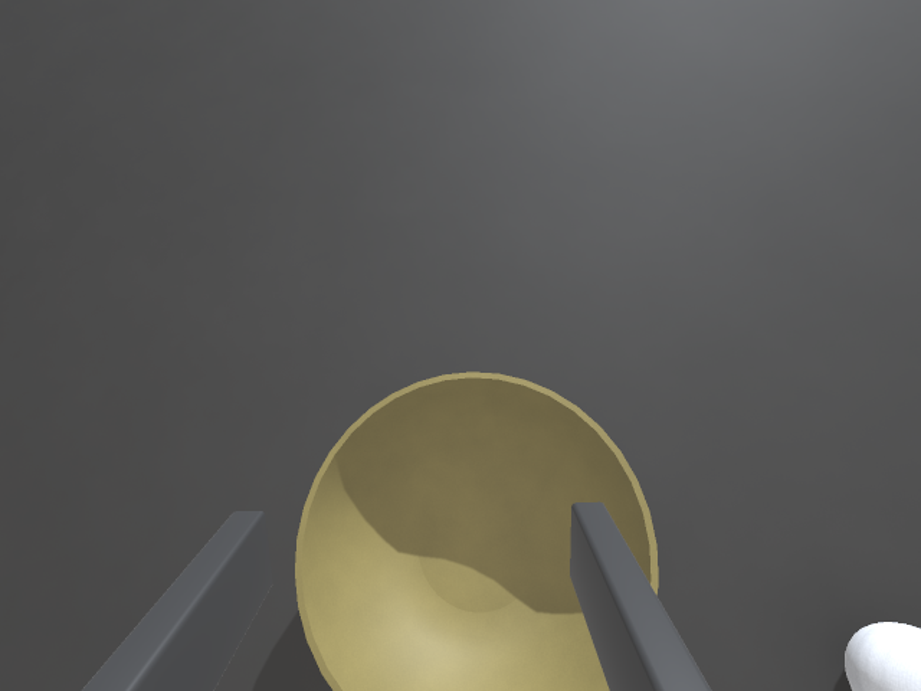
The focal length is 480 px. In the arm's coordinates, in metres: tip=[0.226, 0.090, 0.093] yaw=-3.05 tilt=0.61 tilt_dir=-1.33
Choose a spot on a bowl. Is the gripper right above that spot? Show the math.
Bowl: at (461, 540)
Going straight down, the gripper lands at: (476, 546)
Error right in the picture ≈ -0.008 m
Error up in the picture ≈ 0.003 m
Picture right, in the arm's axes = (cos(yaw), sin(yaw)) = (cos(-3.05), sin(-3.05)) = (-0.996, -0.091)
Picture up, in the arm's axes = (-sin(yaw), cos(yaw)) = (0.091, -0.996)
Move = error right × picture right + error up × picture up = -0.008 × (-0.996, -0.091) + 0.003 × (0.091, -0.996) = (0.008, -0.002) m
Target = tip + move = (0.226, 0.090) + (0.008, -0.002) = (0.234, 0.088) m
Distance to move = √(0.008² + (-0.002)²) = 0.008 m
Lined up (within 0.02 m)? 0.008 < 0.02, so yes
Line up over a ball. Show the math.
Ball: at (884, 658)
Going straight down, the gripper lands at: (476, 546)
Error right in the picture ≈ 0.165 m
Error up in the picture ≈ -0.045 m
Picture right, in the arm's axes = (cos(yaw), sin(yaw)) = (cos(-3.05), sin(-3.05)) = (-0.996, -0.091)
Picture up, in the arm's axes = (-sin(yaw), cos(yaw)) = (0.091, -0.996)
Move = error right × picture right + error up × picture up = 0.165 × (-0.996, -0.091) + (-0.045) × (0.091, -0.996) = (-0.168, 0.030) m
Target = tip + move = (0.226, 0.090) + (-0.168, 0.030) = (0.058, 0.120) m
Distance to move = √((-0.168)² + 0.030²) = 0.171 m
Lined up before the move (within 0.02 m)? 0.171 ≥ 0.02, so no
